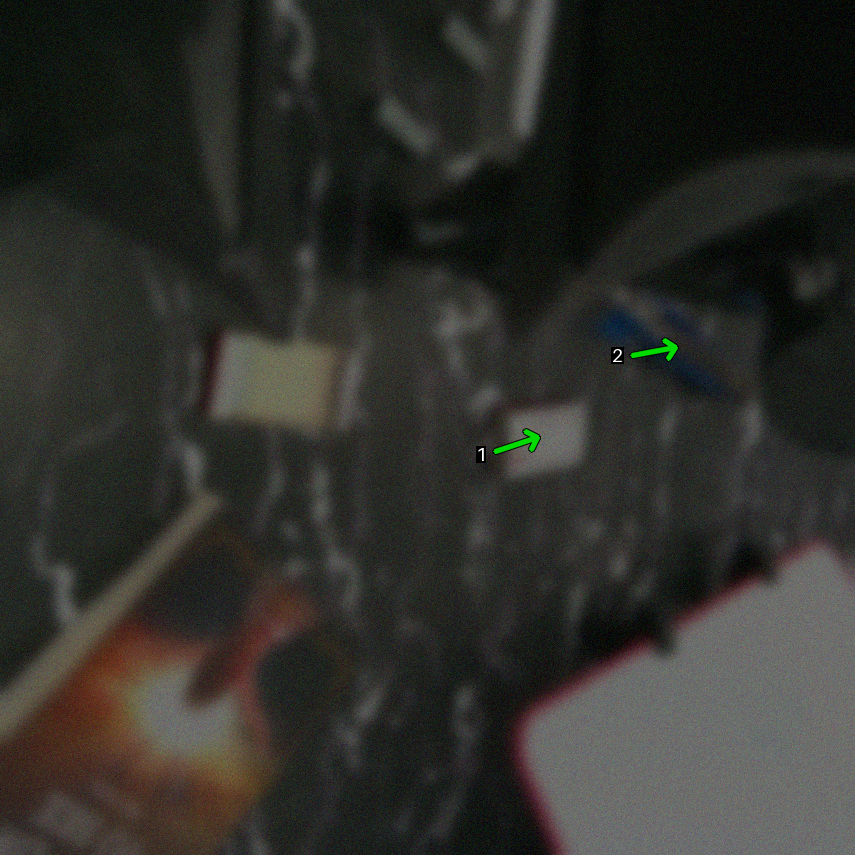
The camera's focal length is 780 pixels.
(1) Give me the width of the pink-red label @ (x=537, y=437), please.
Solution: Approximately 1.7 inches.
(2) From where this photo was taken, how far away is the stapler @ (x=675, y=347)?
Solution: Approximately 20.2 inches.
